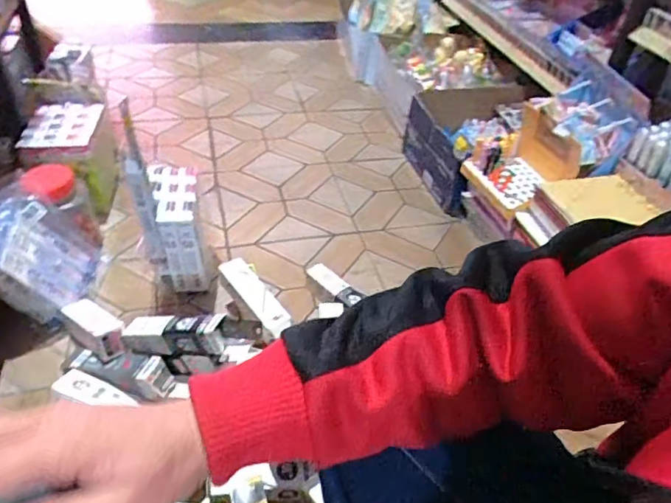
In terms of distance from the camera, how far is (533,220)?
3.311ft

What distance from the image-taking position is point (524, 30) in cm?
136.6

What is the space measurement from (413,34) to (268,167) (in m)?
0.66

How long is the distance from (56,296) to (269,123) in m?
0.80

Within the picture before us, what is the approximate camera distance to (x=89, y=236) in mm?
1060

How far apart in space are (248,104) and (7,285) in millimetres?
942

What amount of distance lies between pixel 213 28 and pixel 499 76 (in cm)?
122.2

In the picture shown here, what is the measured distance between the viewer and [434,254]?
1124mm

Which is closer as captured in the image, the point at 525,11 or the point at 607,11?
the point at 607,11

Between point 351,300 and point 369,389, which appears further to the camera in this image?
point 351,300

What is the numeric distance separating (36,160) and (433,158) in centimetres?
88.5

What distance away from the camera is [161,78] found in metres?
1.66

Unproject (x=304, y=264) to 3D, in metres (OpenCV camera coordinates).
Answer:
(-0.064, 0.027, 1.094)

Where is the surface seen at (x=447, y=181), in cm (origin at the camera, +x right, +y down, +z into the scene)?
(25.1, -15.5, 117.3)

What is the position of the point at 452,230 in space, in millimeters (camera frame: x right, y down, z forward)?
(258, -46, 1163)

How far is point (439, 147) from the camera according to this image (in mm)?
1319

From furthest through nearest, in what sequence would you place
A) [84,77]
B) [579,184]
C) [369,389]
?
1. [84,77]
2. [579,184]
3. [369,389]

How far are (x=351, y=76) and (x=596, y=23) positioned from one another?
0.76 meters

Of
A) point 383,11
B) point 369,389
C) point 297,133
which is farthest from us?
point 383,11

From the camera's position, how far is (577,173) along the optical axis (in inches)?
38.26

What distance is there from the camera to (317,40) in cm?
193.2

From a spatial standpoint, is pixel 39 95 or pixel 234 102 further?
pixel 234 102

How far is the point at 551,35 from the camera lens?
1.17 meters
